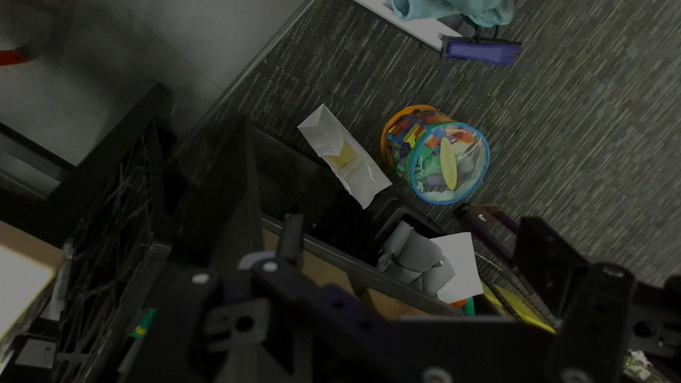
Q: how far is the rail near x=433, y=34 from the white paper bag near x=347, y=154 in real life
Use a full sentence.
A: The rail near x=433, y=34 lies at a distance from the white paper bag near x=347, y=154 of about 50 cm.
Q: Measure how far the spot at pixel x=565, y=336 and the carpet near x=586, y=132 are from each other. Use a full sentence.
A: The Euclidean distance from the spot at pixel x=565, y=336 to the carpet near x=586, y=132 measures 214 cm.
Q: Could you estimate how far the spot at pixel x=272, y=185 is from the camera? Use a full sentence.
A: The distance from the camera to the spot at pixel x=272, y=185 is 147 cm.
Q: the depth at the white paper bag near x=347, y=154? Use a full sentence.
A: The estimated depth of the white paper bag near x=347, y=154 from the camera is 130 cm.
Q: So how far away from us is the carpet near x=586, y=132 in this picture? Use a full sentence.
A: The carpet near x=586, y=132 sits 187 cm from the camera.
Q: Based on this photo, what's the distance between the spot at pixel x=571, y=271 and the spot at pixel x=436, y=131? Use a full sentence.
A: The spot at pixel x=571, y=271 and the spot at pixel x=436, y=131 are 125 cm apart.
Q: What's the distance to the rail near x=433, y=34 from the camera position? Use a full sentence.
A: Seen from the camera, the rail near x=433, y=34 lies at a depth of 132 cm.
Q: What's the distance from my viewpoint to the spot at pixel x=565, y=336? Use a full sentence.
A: Measured from the camera, the spot at pixel x=565, y=336 is 8 cm away.
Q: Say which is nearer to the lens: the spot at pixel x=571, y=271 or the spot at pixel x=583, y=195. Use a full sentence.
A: When the spot at pixel x=571, y=271 and the spot at pixel x=583, y=195 are compared by distance to the camera, the closer is the spot at pixel x=571, y=271.
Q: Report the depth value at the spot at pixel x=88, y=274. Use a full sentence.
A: From the lens, the spot at pixel x=88, y=274 is about 108 cm away.
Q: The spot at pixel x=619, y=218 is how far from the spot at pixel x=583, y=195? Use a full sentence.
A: The straight-line distance between the spot at pixel x=583, y=195 and the spot at pixel x=619, y=218 is 37 cm.
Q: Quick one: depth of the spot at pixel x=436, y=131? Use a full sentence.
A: The spot at pixel x=436, y=131 sits 133 cm from the camera.
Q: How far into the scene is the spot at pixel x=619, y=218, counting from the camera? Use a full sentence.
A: The distance between the lens and the spot at pixel x=619, y=218 is 222 cm.
